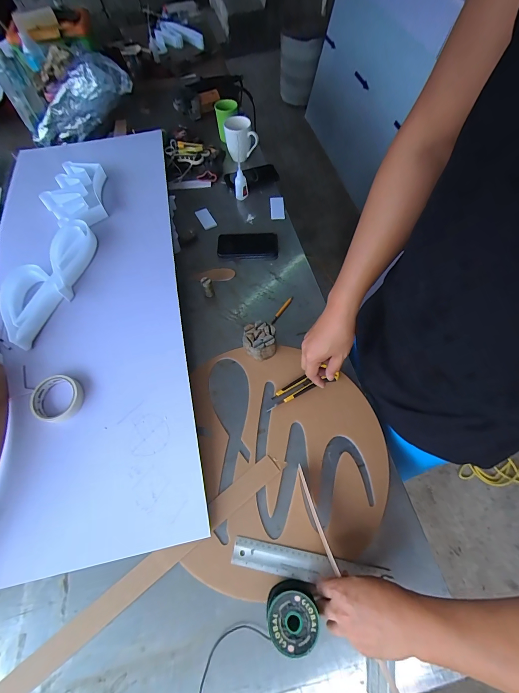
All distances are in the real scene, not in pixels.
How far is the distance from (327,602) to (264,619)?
10.8 cm

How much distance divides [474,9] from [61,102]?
1.11 meters

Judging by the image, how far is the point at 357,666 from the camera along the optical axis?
439 millimetres

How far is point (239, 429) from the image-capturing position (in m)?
0.60

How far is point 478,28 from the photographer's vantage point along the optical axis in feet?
0.78

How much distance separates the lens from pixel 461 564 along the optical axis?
42.59 inches

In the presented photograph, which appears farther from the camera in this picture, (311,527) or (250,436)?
(250,436)

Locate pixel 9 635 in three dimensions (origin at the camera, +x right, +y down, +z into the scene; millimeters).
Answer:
(-388, 447, 469)

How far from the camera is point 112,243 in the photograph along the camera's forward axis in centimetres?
78.0

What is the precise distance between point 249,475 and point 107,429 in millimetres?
283

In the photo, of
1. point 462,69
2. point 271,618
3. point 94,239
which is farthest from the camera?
point 94,239

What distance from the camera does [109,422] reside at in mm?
578

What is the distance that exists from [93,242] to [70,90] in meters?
0.53

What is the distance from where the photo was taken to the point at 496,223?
0.24 m

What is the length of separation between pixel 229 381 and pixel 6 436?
431 mm

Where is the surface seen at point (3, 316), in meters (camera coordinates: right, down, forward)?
(-0.564, -0.065, 0.667)

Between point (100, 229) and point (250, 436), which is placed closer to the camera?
point (250, 436)

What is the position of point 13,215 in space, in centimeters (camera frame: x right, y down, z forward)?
(-64.5, -34.1, 79.3)

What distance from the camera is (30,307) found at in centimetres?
64.2

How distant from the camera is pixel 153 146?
0.98 meters

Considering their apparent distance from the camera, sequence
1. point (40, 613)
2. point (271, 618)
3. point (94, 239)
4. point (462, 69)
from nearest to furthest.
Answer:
point (462, 69)
point (271, 618)
point (40, 613)
point (94, 239)

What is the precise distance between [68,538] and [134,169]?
0.95m
